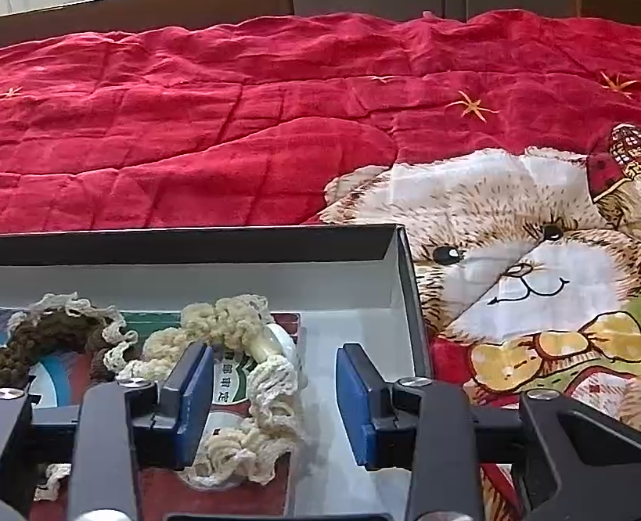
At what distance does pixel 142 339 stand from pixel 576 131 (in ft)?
0.863

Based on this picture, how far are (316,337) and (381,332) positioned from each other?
2.3cm

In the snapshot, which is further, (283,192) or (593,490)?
(283,192)

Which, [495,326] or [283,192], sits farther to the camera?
[283,192]

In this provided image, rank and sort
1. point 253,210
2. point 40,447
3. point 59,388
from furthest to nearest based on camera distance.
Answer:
point 253,210 > point 59,388 > point 40,447

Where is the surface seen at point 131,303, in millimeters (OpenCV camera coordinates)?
(-73, 17, 217)

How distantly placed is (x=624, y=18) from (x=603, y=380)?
486 mm

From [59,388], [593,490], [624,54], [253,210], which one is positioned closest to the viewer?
[593,490]

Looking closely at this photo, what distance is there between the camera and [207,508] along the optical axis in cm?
16.3

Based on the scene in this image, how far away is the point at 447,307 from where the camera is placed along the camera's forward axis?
226 mm

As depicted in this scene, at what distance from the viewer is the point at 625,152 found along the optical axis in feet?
0.971

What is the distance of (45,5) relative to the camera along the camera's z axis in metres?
1.558

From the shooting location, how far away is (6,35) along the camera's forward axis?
1.985 feet

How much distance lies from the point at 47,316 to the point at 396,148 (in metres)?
0.202

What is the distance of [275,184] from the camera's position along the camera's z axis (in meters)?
0.293

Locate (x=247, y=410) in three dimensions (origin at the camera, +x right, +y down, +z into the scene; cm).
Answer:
(-2.4, 5.0, 18.8)

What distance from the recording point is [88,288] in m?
0.218

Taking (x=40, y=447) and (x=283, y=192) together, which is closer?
(x=40, y=447)

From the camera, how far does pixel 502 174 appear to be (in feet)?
0.914

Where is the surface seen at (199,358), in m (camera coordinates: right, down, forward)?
(-0.025, 0.020, 0.117)

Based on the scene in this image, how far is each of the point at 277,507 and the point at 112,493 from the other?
112mm

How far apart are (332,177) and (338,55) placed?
0.158 metres

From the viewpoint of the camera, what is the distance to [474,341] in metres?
0.212
